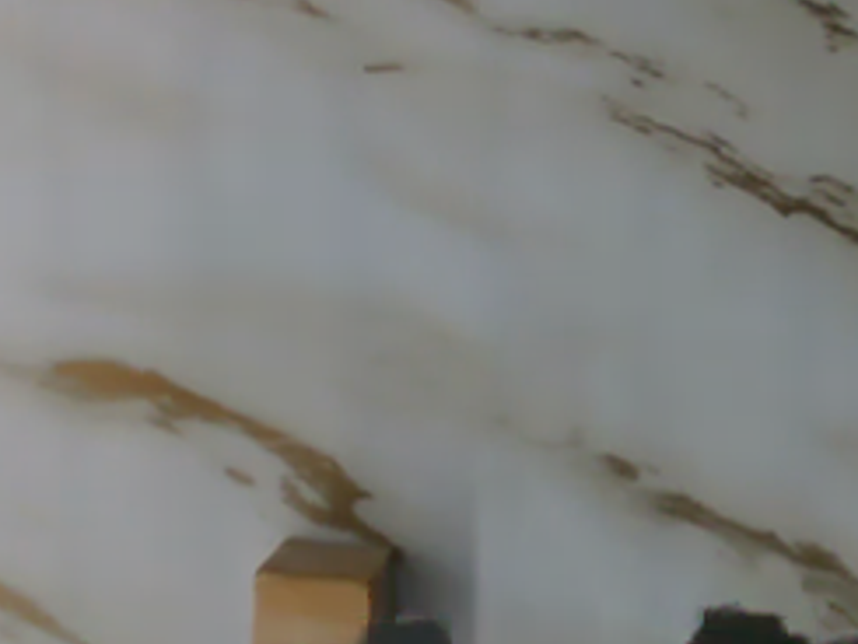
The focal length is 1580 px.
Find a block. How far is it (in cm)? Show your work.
Pixel: (323, 579)
Opposite edges: (257, 598), (390, 598)
Apparent size = 390 − 257 = 133 px
True size ≈ 3.3 cm
Distance from the camera = focal length × true size / apparent size = 1580 × 3.3 / 133 = 39.2 cm
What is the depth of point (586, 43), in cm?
41.6
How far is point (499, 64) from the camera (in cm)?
41.7
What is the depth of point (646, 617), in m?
0.426
